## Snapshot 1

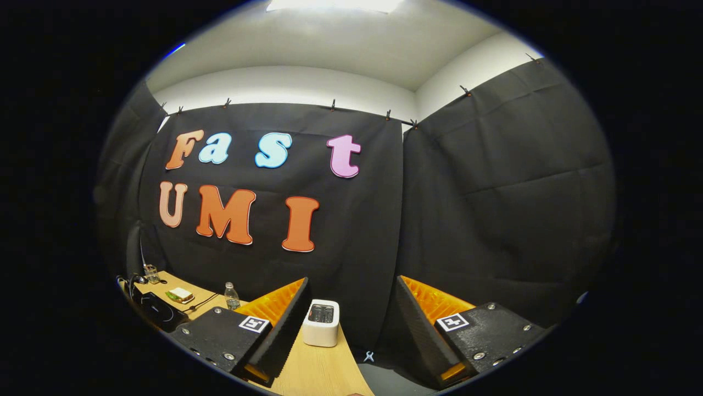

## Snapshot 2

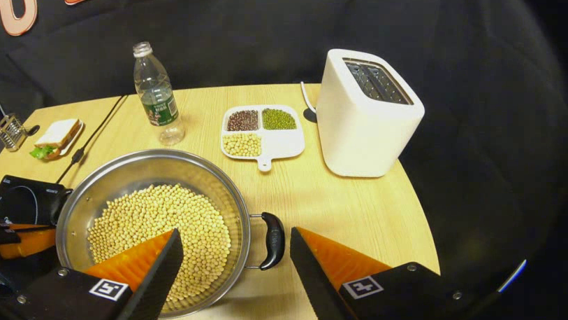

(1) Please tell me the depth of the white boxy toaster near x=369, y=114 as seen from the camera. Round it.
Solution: 27cm
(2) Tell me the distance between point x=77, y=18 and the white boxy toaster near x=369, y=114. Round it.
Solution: 75cm
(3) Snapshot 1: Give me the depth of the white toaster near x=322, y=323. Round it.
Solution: 41cm
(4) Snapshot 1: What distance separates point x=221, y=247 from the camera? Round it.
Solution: 70cm
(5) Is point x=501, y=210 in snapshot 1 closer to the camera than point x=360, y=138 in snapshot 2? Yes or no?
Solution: no
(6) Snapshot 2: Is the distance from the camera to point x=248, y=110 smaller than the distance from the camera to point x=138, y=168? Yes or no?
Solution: no
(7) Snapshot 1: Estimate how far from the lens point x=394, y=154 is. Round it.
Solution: 98cm
